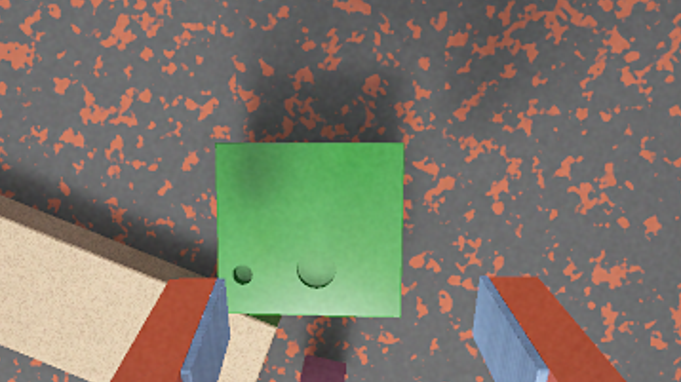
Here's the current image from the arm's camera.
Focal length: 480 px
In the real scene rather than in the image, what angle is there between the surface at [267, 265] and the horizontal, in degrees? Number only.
0

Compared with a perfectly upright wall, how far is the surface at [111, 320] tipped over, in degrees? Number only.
90

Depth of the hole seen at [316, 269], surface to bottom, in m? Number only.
0.004

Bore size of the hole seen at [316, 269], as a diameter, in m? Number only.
0.016

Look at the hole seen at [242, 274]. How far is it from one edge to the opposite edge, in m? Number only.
0.008

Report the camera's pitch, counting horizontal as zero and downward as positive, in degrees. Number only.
86

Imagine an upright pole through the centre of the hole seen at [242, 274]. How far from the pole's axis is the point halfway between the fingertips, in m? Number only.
0.044

